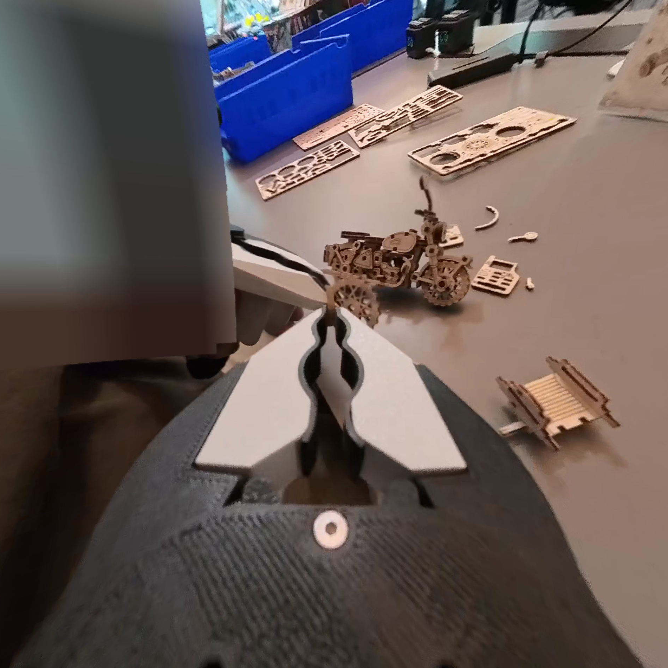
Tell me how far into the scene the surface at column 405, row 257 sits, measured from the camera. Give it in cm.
21.7cm.
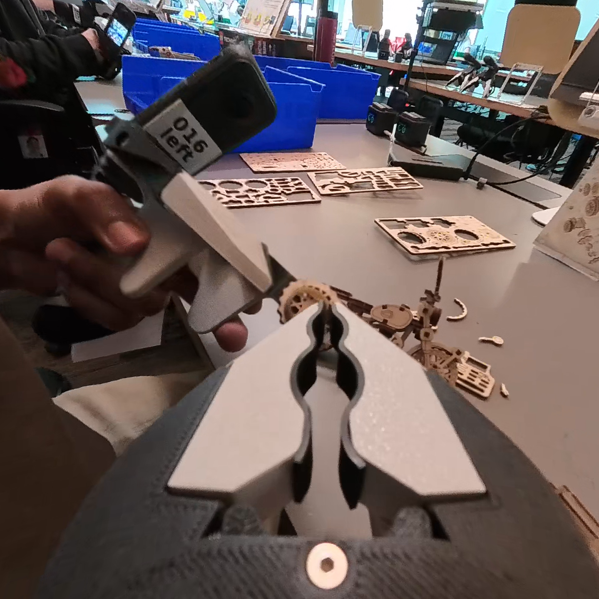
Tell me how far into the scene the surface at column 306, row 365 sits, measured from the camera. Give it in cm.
9.8cm.
